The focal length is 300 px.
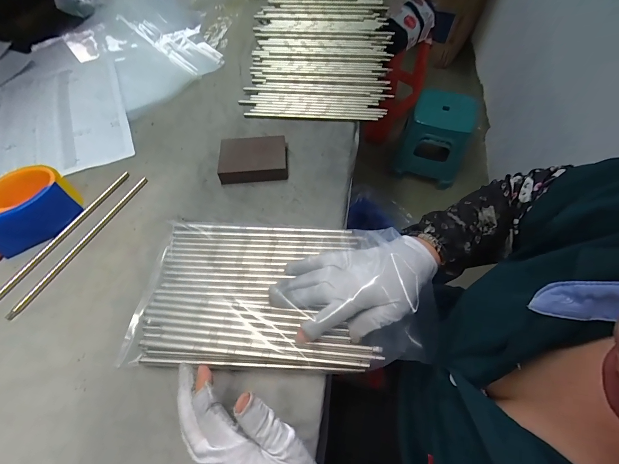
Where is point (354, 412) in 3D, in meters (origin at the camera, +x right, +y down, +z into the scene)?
(0.067, 0.270, 0.444)

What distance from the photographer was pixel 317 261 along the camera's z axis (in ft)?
1.084

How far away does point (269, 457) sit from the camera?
20.8cm

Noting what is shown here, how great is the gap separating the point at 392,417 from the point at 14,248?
1.826ft

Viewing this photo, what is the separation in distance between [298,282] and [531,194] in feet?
0.854

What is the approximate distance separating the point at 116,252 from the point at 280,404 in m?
0.273

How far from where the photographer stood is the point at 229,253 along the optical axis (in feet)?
1.189

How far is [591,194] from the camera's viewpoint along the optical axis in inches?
8.94

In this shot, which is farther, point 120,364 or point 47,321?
point 47,321

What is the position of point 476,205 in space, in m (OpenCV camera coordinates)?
(0.190, -0.030, 0.338)

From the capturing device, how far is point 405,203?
4.940 feet

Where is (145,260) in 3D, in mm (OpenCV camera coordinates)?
(-204, 35, 370)

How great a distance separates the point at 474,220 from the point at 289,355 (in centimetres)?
24.9

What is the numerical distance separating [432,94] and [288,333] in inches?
51.34

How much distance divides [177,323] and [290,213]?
0.623 ft

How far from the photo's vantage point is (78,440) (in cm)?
27.8

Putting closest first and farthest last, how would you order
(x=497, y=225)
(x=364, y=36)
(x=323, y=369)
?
(x=323, y=369) → (x=497, y=225) → (x=364, y=36)

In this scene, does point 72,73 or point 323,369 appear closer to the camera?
point 323,369

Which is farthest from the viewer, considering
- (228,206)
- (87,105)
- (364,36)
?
(364,36)

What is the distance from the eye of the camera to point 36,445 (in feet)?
0.913

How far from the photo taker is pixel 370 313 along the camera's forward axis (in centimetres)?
29.1

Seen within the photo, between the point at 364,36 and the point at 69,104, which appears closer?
the point at 69,104

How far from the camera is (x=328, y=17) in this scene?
62.1 cm
